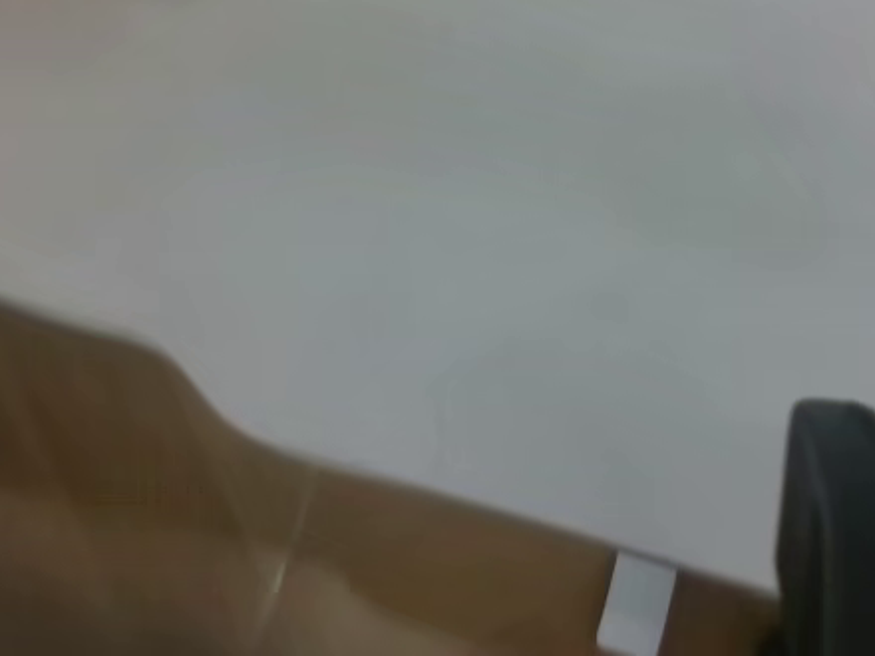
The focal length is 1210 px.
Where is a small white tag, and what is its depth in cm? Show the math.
Pixel: (641, 603)
Edge pixels: (605, 598), (667, 614)
Apparent size = sqrt((667 - 605)**2 + (614 - 598)**2) = 64 px
True size ~ 2.2 cm
Distance from the camera = focal length * true size / apparent size = 1210 * 2.2 / 64 = 41.6 cm
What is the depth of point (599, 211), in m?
0.48
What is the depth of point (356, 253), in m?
0.47
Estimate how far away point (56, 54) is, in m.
0.50
